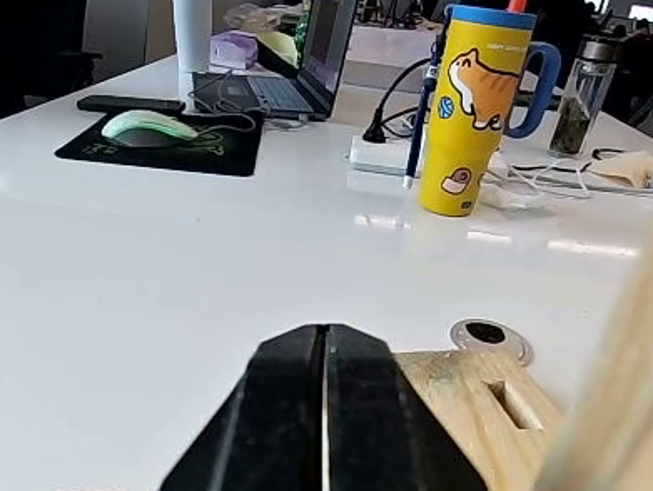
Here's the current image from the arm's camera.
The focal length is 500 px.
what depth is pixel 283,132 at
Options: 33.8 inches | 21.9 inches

33.8 inches

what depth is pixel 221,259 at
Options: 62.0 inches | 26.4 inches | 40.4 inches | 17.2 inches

17.2 inches

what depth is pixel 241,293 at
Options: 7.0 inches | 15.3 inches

15.3 inches

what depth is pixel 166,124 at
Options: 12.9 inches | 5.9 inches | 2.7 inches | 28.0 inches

28.0 inches

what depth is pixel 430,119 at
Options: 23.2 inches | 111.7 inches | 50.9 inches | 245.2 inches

23.2 inches

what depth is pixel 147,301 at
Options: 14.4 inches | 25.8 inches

14.4 inches

